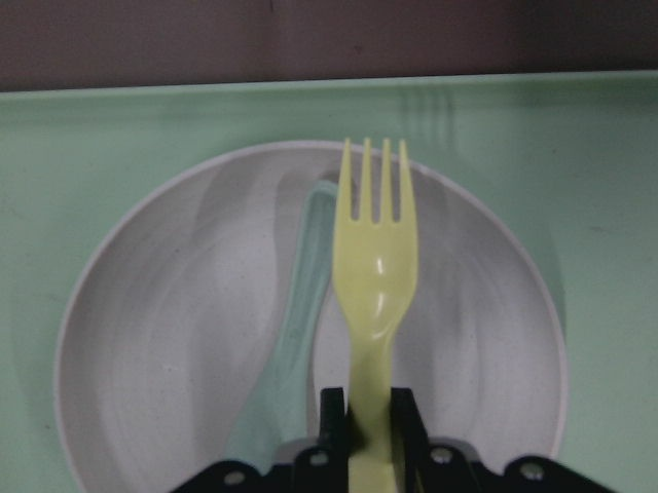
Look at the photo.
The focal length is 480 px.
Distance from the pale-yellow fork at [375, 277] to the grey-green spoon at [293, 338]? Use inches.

Straight-line distance, the grey-green spoon at [293, 338] to the pale-yellow fork at [375, 277]: 2.6 in.

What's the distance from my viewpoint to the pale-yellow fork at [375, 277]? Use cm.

The pale-yellow fork at [375, 277] sits 15.7 cm from the camera.

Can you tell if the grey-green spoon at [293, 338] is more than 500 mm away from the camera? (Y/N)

N.

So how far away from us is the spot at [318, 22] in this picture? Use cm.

The spot at [318, 22] lies at roughly 19.2 cm from the camera.

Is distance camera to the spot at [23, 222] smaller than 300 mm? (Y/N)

Y.

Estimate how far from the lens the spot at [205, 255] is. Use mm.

The distance between the lens and the spot at [205, 255] is 202 mm.

